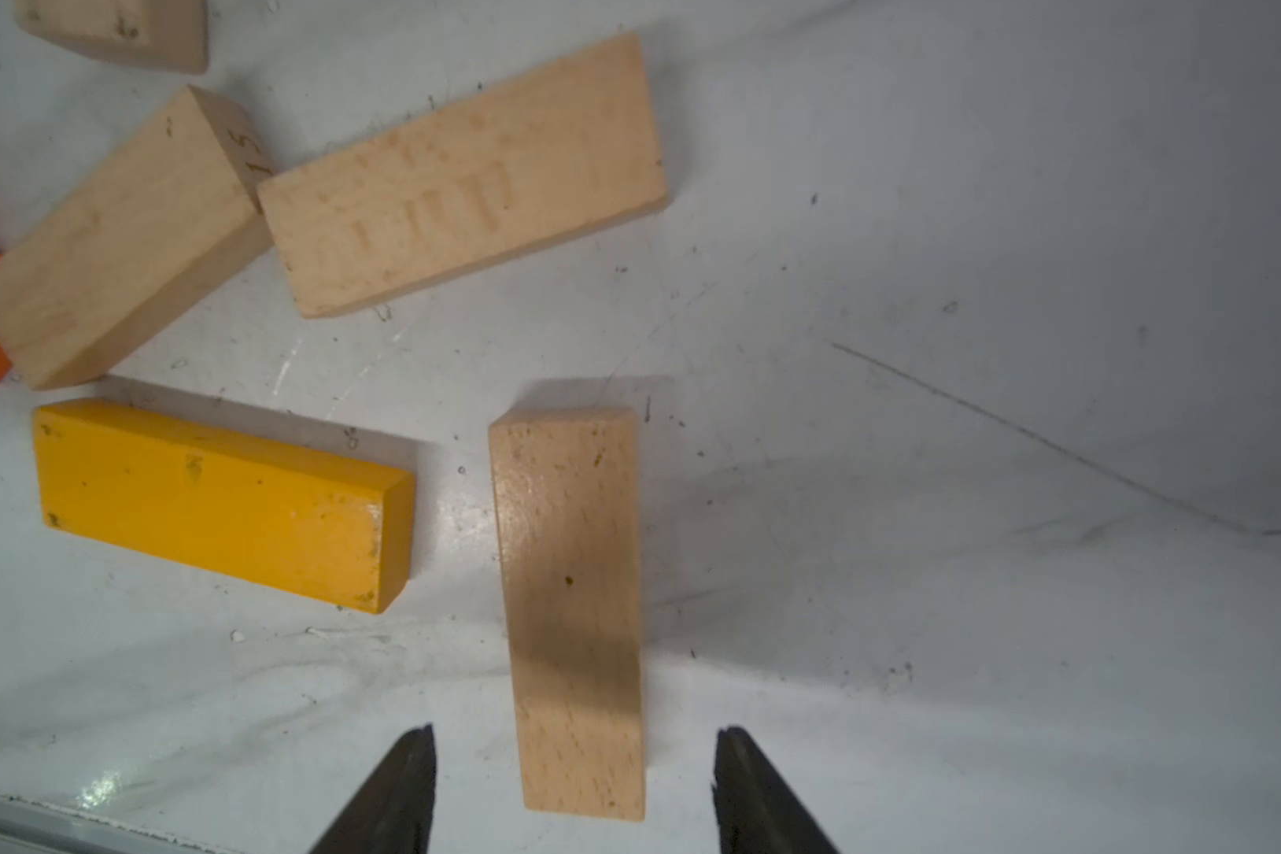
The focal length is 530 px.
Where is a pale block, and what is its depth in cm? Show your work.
Position in the image: (570, 605)
Opposite edges: (563, 410), (572, 814)
Size in the image = √((572 - 563)² + (814 - 410)²) = 404 px
True size ≈ 8.8 cm
Depth = focal length · true size / size in the image = 530 · 8.8 / 404 = 11.5 cm
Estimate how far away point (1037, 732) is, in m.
0.114
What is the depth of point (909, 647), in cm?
11.4
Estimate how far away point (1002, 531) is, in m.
0.106
